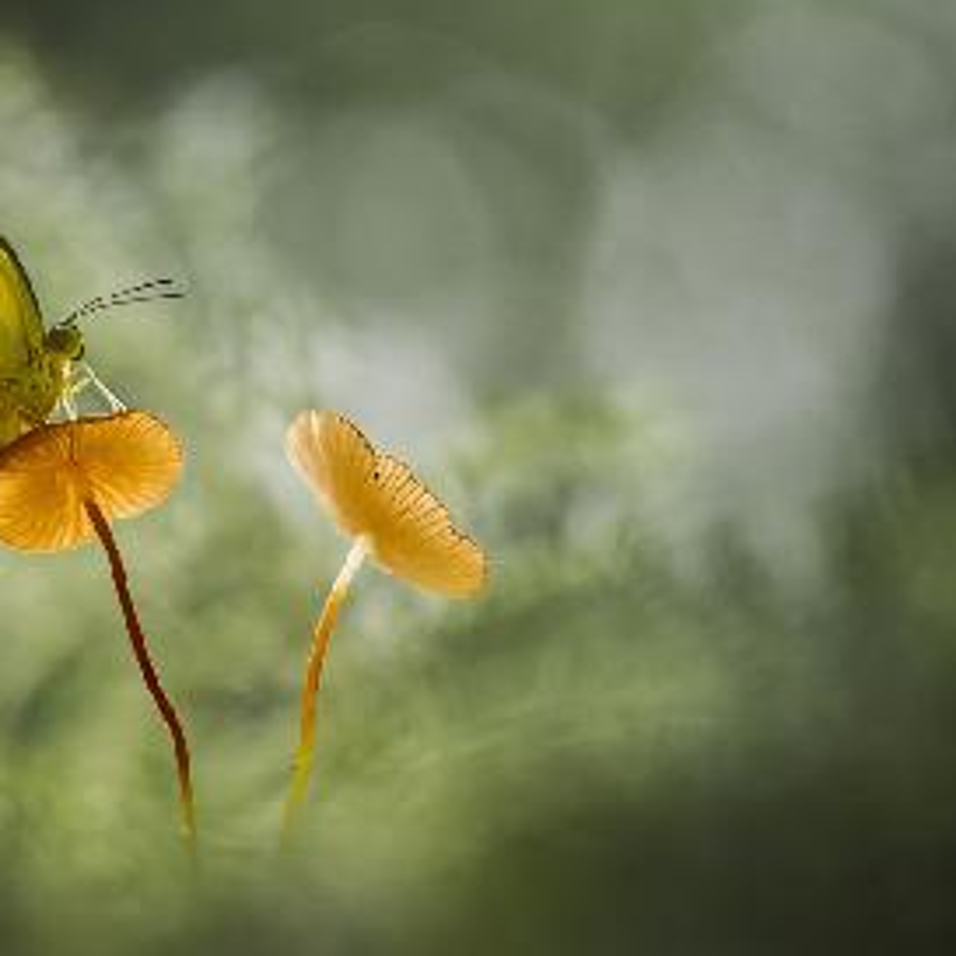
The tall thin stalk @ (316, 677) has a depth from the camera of 14 centimetres.
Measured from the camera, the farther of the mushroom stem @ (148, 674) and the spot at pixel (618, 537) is the spot at pixel (618, 537).
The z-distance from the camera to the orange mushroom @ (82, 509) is 16 centimetres.
